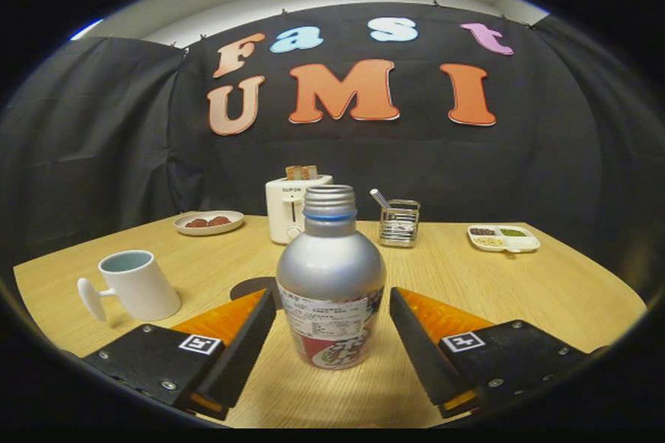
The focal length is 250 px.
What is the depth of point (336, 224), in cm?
13.5
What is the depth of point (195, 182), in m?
0.95
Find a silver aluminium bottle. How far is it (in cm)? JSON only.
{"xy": [330, 283], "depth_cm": 12.6}
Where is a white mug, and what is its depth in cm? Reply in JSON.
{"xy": [139, 285], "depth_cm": 18.9}
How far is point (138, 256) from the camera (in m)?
0.24
